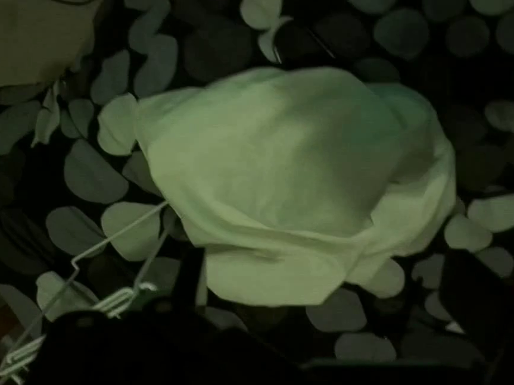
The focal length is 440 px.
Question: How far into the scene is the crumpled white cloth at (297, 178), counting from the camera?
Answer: The crumpled white cloth at (297, 178) sits about 40.6 cm away.

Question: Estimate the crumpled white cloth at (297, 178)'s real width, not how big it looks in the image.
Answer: Roughly 28.6 cm.

